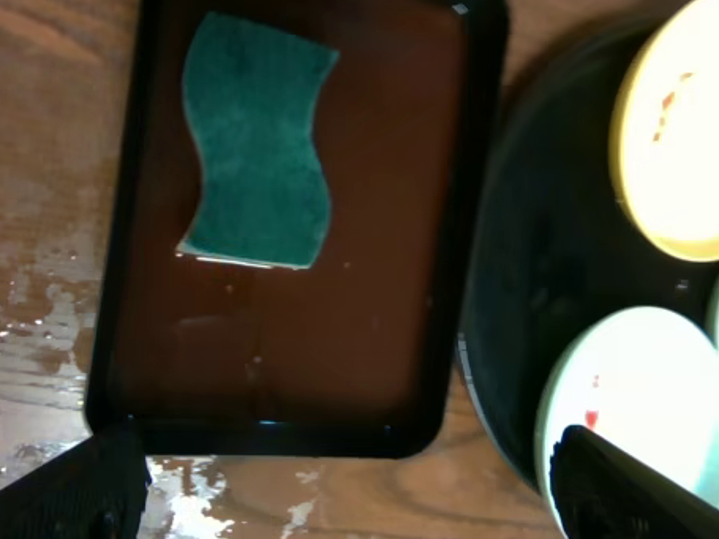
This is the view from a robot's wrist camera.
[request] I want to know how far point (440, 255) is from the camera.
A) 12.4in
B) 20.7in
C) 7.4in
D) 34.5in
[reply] A
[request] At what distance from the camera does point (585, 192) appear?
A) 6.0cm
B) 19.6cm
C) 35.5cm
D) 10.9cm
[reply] C
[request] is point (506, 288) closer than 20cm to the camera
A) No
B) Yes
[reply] A
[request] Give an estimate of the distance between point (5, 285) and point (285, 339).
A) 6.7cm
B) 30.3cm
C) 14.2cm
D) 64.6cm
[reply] C
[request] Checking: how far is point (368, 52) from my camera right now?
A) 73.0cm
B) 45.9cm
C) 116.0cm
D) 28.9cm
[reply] D
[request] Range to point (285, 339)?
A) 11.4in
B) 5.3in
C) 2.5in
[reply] A
